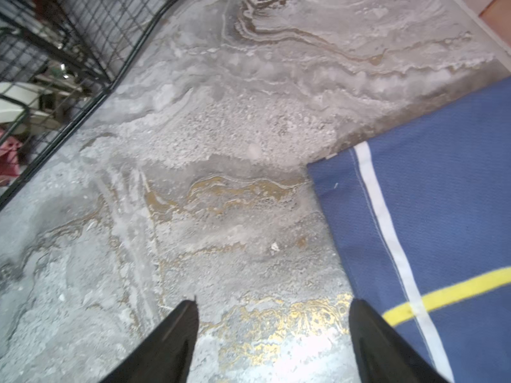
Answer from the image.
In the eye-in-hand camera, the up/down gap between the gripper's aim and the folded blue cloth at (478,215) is 1.3 cm up.
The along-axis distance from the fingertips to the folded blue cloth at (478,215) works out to 5.4 cm.
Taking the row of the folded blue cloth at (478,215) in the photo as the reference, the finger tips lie below it.
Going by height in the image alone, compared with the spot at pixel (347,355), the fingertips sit higher.
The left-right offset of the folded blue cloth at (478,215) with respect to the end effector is 12.7 cm right.
